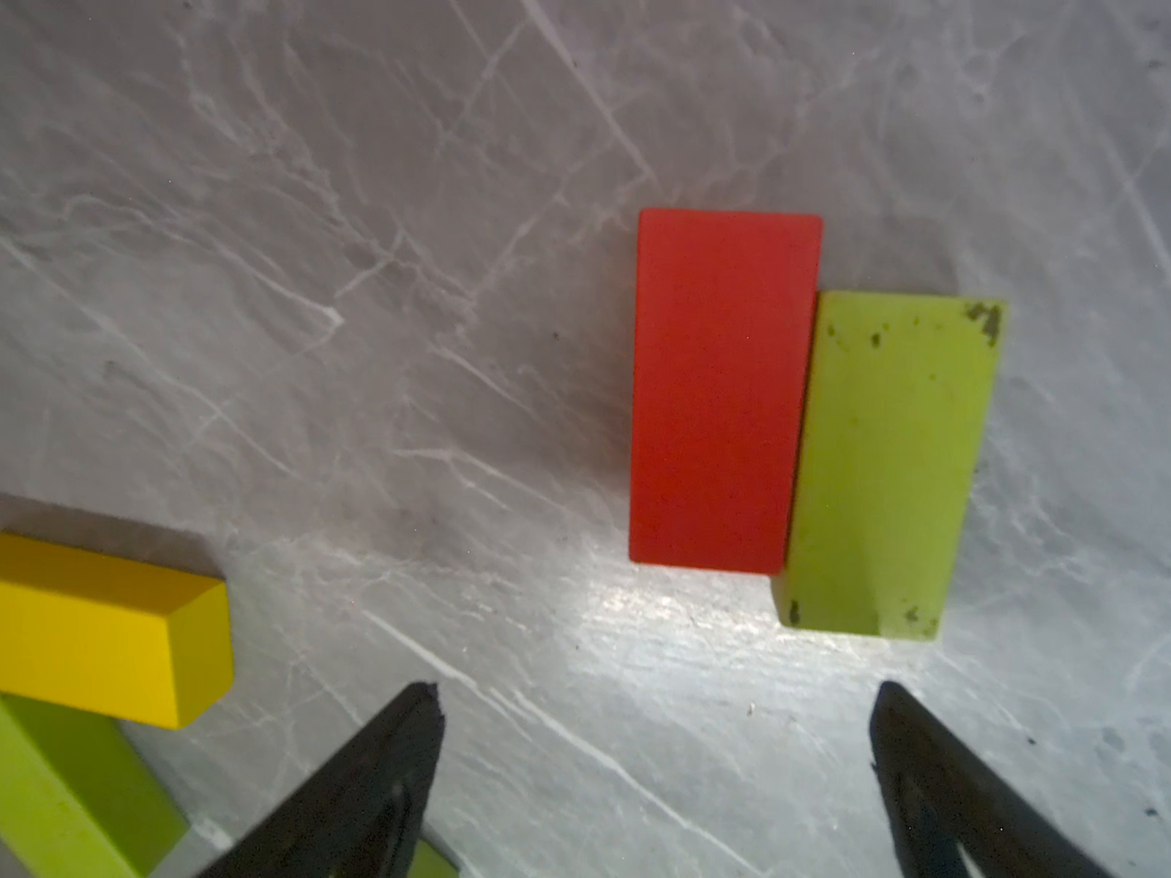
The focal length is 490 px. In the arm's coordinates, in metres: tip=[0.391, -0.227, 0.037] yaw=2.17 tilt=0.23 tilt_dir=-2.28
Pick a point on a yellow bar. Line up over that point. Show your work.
Yellow bar: pixel (94, 632)
Where the gripper would land: (656, 635)
Error right in the image ≈ -0.125 m
Error up in the image ≈ 0.004 m
Image right, in the arm's axes = (cos(yaw), sin(yaw)) = (cos(2.17), sin(2.17)) = (-0.564, 0.826)
Image up, in the arm's axes = (-sin(yaw), cos(yaw)) = (-0.826, -0.564)
Move = error right * image right + error up * image up = -0.125 * (-0.564, 0.826) + 0.004 * (-0.826, -0.564) = (0.067, -0.106) m
Target = tip + move = (0.391, -0.227) + (0.067, -0.106) = (0.458, -0.333) m
Length of the move = sqrt(0.067^2 + (-0.106)^2) = 0.125 m
Lined up before moving (within 0.02 m)? 0.125 >= 0.02, so no
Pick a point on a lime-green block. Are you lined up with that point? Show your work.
Lime-green block: pixel (904, 358)
Where the gripper would land: (656, 635)
Error right in the image ≈ 0.042 m
Error up in the image ≈ 0.063 m
Image right, in the arm's axes = (cos(yaw), sin(yaw)) = (cos(2.17), sin(2.17)) = (-0.564, 0.826)
Image up, in the arm's axes = (-sin(yaw), cos(yaw)) = (-0.826, -0.564)
Move = error right * image right + error up * image up = 0.042 * (-0.564, 0.826) + 0.063 * (-0.826, -0.564) = (-0.076, -0.001) m
Target = tip + move = (0.391, -0.227) + (-0.076, -0.001) = (0.315, -0.228) m
Length of the move = sqrt((-0.076)^2 + (-0.001)^2) = 0.076 m
Lined up (within 0.02 m)? 0.076 >= 0.02, so no
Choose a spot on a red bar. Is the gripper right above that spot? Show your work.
Red bar: pixel (728, 269)
Where the gripper would land: (656, 635)
Error right in the image ≈ 0.013 m
Error up in the image ≈ 0.077 m
Image right, in the arm's axes = (cos(yaw), sin(yaw)) = (cos(2.17), sin(2.17)) = (-0.564, 0.826)
Image up, in the arm's axes = (-sin(yaw), cos(yaw)) = (-0.826, -0.564)
Move = error right * image right + error up * image up = 0.013 * (-0.564, 0.826) + 0.077 * (-0.826, -0.564) = (-0.071, -0.033) m
Target = tip + move = (0.391, -0.227) + (-0.071, -0.033) = (0.320, -0.260) m
Length of the move = sqrt((-0.071)^2 + (-0.033)^2) = 0.078 m
Lined up (within 0.02 m)? 0.078 >= 0.02, so no
